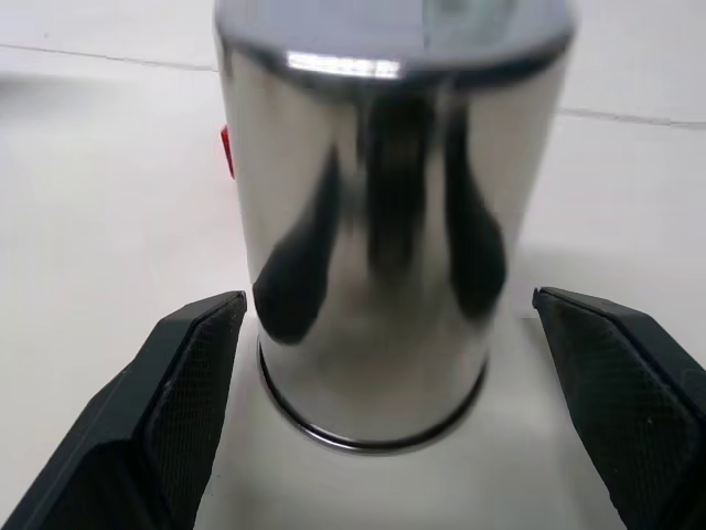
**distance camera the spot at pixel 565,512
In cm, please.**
8.8

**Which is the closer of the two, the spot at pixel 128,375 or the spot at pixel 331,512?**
spot at pixel 128,375

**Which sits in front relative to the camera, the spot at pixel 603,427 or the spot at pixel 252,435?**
spot at pixel 603,427

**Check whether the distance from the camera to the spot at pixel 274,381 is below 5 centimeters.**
No

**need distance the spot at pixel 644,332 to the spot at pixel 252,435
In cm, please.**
8.0

